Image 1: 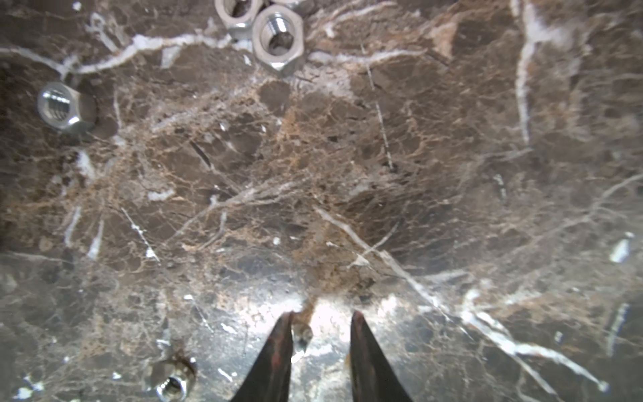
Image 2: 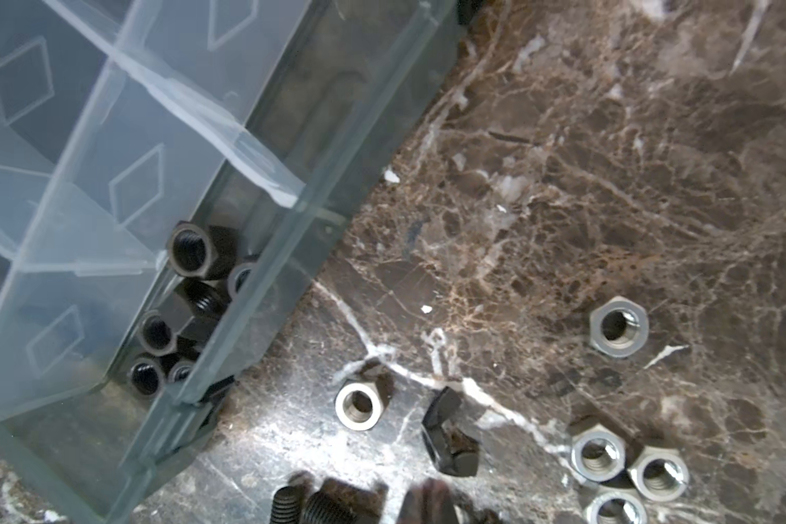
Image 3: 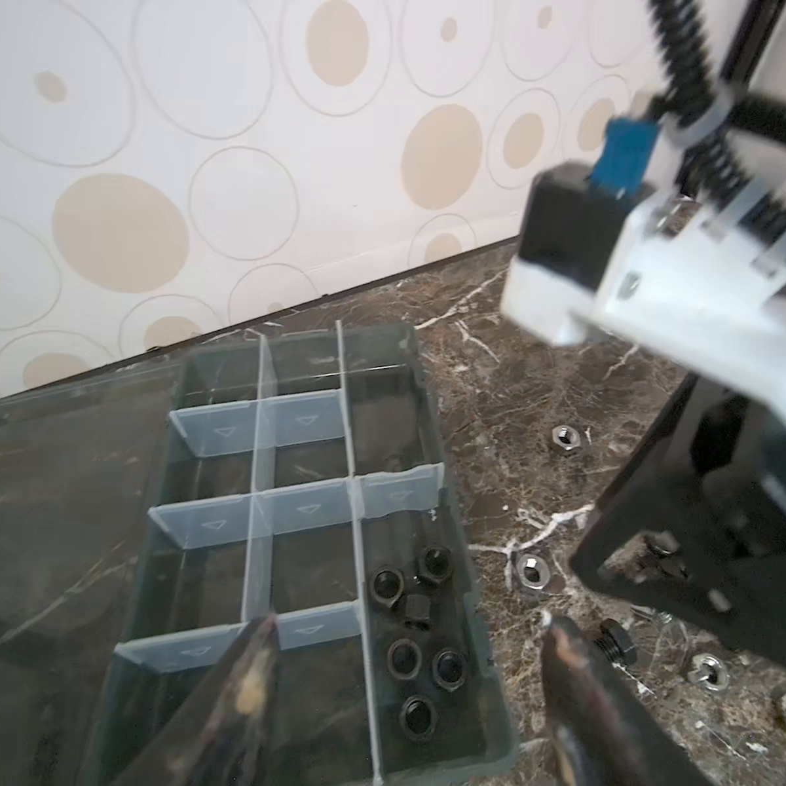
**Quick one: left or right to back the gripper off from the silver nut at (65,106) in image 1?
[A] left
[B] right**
B

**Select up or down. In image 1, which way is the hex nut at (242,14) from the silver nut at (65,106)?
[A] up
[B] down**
A

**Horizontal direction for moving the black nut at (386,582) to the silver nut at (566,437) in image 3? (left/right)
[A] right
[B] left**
A

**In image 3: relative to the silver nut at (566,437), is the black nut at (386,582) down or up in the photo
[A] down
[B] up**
A

